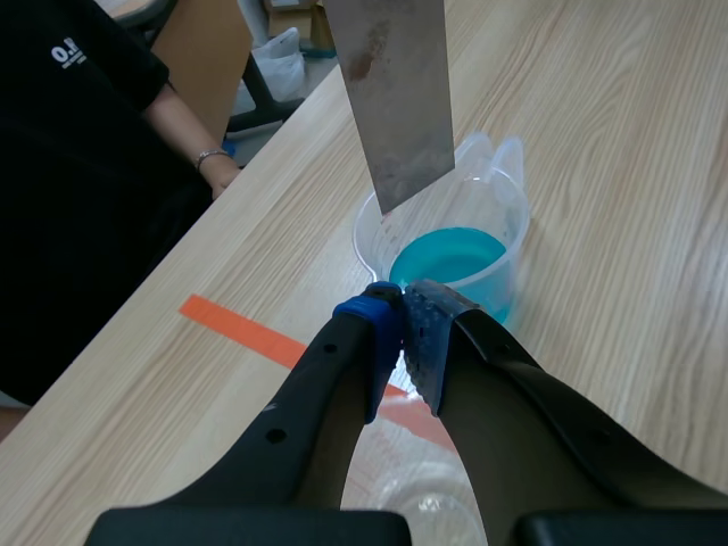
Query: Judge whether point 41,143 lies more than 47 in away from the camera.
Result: nope
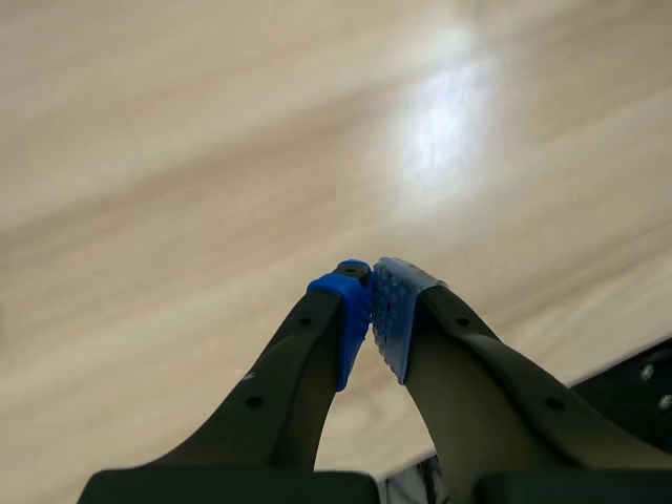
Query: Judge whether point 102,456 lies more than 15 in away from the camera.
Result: nope
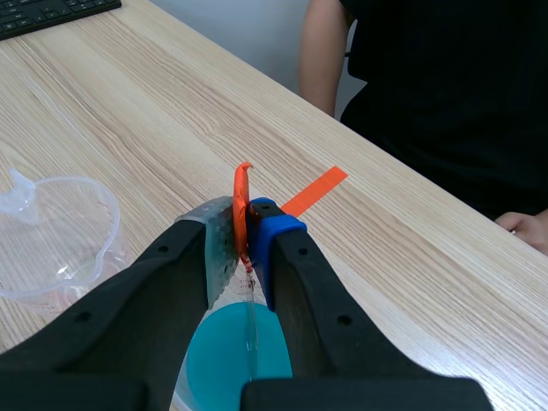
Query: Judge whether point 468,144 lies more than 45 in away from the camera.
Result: nope
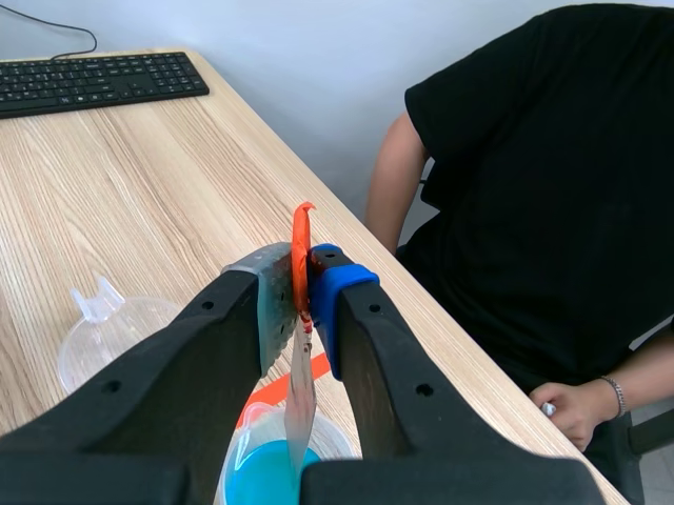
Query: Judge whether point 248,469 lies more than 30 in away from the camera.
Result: nope
